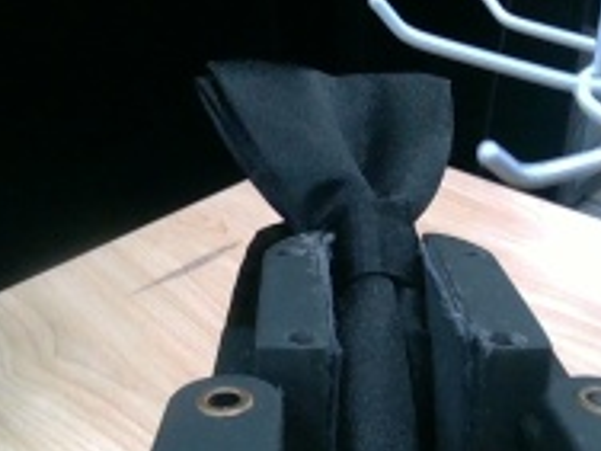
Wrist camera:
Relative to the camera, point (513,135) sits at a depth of 153.2 centimetres.
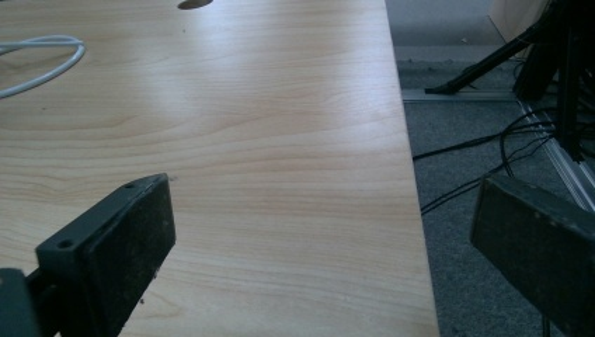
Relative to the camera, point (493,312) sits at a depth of 74.6 centimetres.
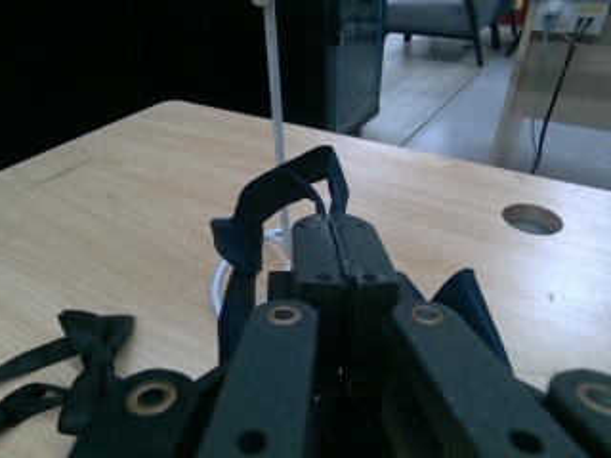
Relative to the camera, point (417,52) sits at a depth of 322.1 centimetres.
